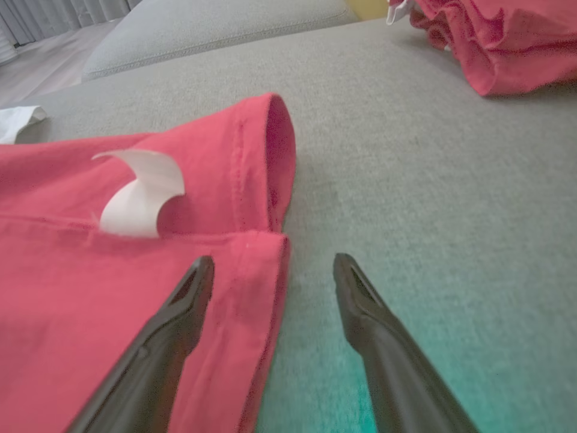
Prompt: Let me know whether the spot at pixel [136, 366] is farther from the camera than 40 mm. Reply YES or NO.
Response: YES.

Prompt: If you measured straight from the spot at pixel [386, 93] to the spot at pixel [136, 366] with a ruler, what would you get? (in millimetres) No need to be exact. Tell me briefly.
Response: About 202 mm.

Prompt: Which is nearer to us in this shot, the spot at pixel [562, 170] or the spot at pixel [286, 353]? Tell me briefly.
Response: The nearer one is the spot at pixel [286, 353].

